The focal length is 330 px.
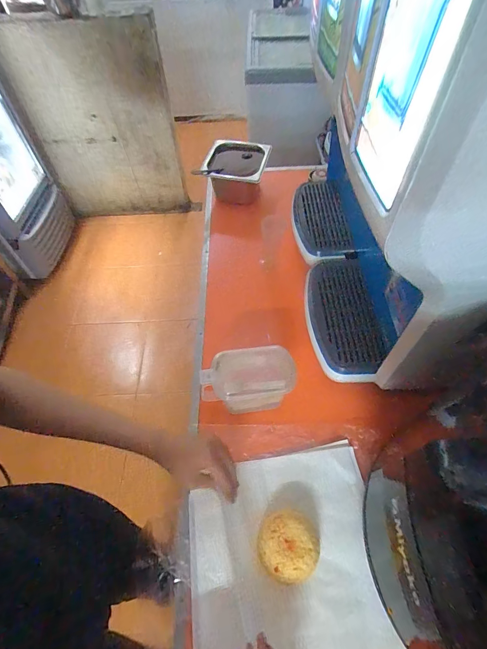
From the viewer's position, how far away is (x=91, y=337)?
171.1 centimetres

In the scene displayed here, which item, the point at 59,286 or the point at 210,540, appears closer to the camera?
the point at 210,540

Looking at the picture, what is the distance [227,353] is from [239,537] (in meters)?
0.274

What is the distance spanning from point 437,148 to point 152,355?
1443mm

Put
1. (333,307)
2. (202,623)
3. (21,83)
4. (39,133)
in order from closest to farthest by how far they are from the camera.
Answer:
1. (202,623)
2. (333,307)
3. (21,83)
4. (39,133)

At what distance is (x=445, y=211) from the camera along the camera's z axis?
24.6cm

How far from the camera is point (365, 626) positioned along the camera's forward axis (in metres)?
0.421

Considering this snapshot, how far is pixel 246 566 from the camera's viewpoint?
45.7 centimetres

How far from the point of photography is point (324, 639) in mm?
418

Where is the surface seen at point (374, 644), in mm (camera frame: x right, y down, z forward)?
(165, 404, 411)

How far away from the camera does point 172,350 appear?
155.3 centimetres

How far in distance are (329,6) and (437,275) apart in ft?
1.342

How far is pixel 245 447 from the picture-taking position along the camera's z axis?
0.548 meters

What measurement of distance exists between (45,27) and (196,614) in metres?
2.050

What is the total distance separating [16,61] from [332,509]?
6.678 ft

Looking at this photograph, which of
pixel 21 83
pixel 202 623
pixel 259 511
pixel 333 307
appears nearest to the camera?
pixel 202 623

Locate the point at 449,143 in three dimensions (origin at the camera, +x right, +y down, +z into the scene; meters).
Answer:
(0.131, -0.116, 0.208)

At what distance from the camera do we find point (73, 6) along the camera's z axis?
1.449m

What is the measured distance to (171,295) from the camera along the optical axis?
1.818 metres

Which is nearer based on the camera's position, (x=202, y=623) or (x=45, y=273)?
(x=202, y=623)

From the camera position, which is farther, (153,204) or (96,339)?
(153,204)

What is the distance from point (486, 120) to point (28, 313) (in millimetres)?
2113

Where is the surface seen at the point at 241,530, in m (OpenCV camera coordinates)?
(-0.004, 0.306, 0.484)
